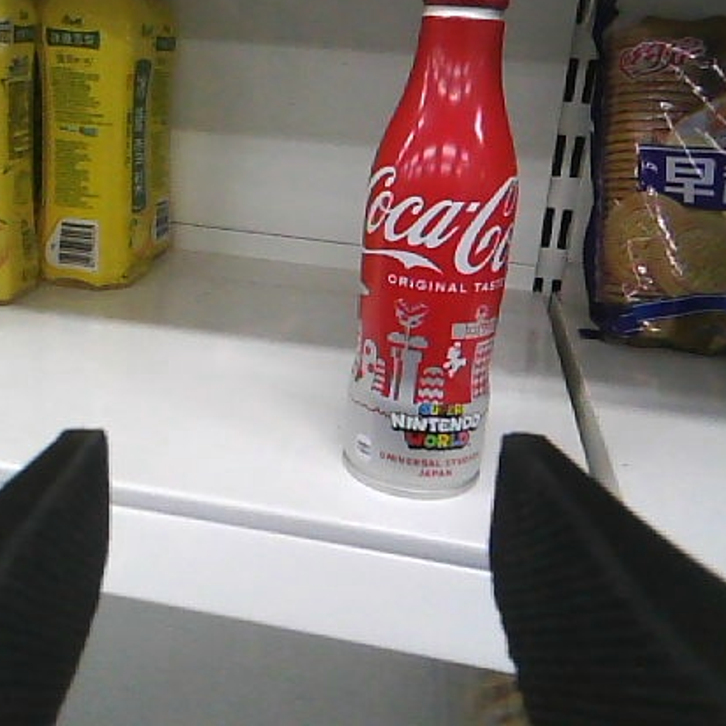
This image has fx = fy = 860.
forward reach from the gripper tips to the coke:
17 centimetres
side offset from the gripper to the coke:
4 centimetres to the right
